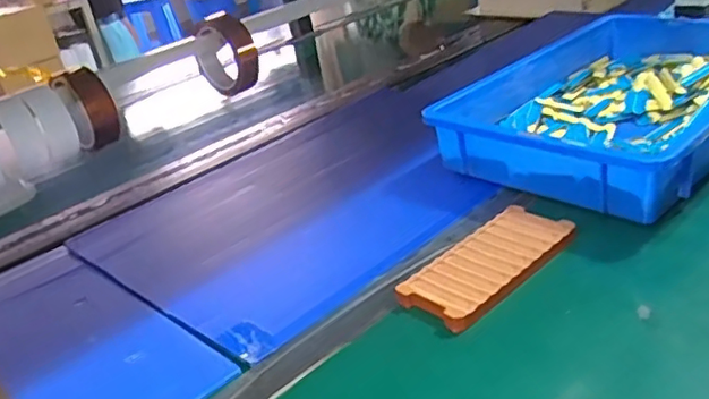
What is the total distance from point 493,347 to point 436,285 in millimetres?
81

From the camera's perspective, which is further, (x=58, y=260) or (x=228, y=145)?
(x=228, y=145)

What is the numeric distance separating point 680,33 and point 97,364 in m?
0.873

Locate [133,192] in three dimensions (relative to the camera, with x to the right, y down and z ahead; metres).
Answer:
(-0.309, -0.010, 0.925)

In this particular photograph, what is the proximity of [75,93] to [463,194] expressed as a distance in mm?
438

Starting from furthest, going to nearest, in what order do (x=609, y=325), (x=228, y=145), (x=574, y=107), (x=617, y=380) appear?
(x=228, y=145), (x=574, y=107), (x=609, y=325), (x=617, y=380)

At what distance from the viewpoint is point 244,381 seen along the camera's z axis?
0.531 m

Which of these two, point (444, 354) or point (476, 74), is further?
point (476, 74)

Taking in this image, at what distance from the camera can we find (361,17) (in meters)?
2.648

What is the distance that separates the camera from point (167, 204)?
83.7 cm

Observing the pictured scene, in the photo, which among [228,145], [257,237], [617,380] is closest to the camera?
[617,380]

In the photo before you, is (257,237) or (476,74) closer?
(257,237)

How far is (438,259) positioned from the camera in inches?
24.20

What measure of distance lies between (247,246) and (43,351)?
0.756ft

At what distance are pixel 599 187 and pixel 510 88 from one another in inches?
13.90

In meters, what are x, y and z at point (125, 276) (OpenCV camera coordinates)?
(-0.248, 0.083, 0.717)

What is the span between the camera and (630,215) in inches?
25.18

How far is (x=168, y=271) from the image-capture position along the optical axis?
0.718m

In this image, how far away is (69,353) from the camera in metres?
0.608

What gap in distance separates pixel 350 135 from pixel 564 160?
37.4 centimetres

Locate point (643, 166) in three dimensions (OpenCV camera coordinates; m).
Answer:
(0.259, -0.030, 0.594)

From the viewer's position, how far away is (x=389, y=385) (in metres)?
0.511

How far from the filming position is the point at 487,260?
60.4 centimetres
